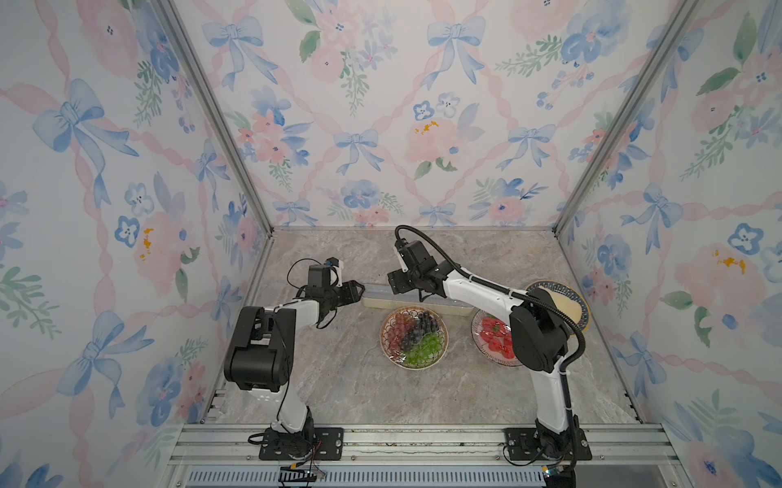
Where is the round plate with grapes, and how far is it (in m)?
(415, 329), 0.896 m
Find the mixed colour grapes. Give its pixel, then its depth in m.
(406, 330), 0.926 m
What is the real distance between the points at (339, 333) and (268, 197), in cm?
59.7
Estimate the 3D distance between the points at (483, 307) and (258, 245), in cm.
95.5
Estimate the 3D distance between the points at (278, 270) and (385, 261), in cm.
39.0
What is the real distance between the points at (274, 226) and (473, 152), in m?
0.84
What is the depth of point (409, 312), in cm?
97.1
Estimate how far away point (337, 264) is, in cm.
92.3
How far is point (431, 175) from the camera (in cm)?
108.4
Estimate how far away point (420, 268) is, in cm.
74.4
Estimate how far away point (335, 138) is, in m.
0.98
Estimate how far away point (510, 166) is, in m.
1.05
